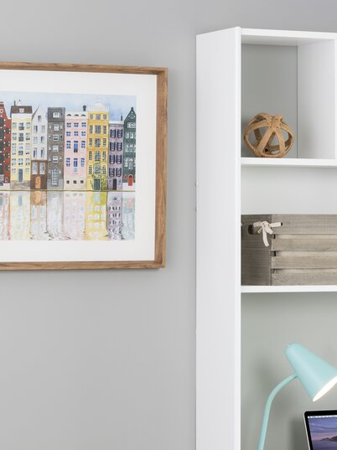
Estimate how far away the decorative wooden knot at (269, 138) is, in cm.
437.9
